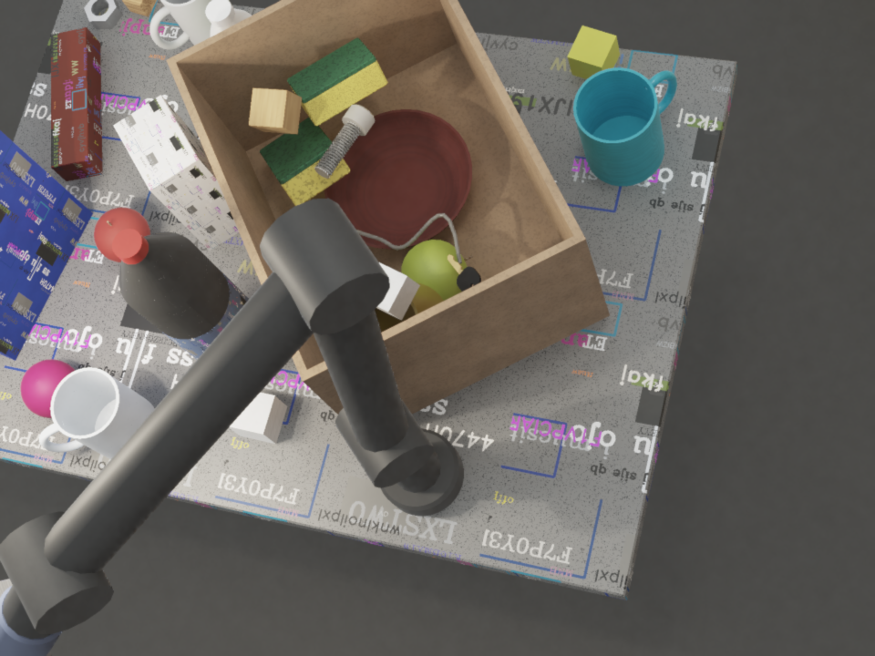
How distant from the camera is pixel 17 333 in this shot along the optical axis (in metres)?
1.665

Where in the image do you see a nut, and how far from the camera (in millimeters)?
(104,19), 1787 millimeters

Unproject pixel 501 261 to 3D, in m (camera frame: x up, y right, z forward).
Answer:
(0.075, 0.072, 1.583)

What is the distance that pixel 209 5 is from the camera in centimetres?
159.4

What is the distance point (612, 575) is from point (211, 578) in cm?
104.6

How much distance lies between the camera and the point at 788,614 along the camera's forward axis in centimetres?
211.1

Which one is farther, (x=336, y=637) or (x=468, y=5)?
(x=468, y=5)

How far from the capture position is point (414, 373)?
1450 millimetres

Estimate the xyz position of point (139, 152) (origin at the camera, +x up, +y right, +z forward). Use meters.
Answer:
(0.188, -0.320, 1.526)

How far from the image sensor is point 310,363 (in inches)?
54.78

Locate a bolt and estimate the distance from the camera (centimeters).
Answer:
(352, 128), 153.7 centimeters

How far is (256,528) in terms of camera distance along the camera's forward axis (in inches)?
91.93

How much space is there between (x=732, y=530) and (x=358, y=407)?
110.3cm

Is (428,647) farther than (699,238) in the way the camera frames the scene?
Yes

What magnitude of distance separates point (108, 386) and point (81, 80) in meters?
0.402

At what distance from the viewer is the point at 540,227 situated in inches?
62.43

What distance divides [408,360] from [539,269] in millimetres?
166

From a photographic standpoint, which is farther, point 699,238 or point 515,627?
point 515,627

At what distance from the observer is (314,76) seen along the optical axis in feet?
5.073
